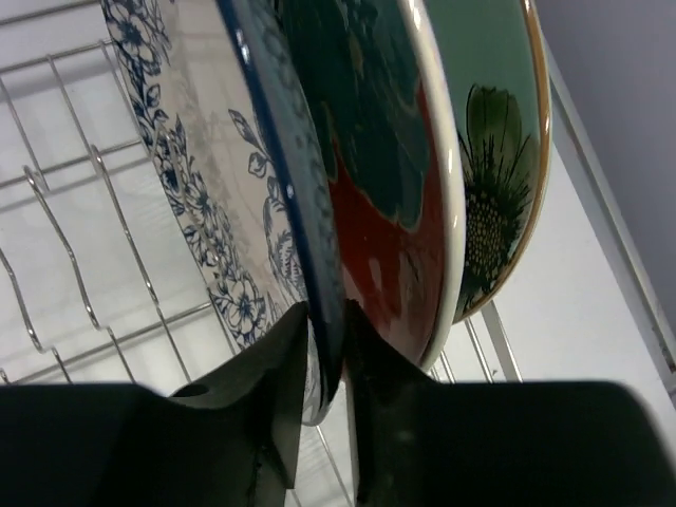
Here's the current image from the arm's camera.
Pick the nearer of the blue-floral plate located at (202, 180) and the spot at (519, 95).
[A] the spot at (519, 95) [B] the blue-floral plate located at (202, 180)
A
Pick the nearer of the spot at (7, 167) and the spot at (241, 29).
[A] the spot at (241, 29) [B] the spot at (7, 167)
A
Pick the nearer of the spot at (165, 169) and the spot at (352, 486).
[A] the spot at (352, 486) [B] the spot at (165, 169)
B
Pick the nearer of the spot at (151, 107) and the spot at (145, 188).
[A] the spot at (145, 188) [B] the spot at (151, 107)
B
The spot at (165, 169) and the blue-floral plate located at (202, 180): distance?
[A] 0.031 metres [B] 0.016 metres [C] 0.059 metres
C
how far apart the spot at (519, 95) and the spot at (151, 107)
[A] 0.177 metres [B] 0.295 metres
A
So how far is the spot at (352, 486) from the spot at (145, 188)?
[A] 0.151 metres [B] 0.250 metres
B
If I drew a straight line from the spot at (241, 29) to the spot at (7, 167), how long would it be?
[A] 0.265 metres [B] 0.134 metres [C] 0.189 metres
A
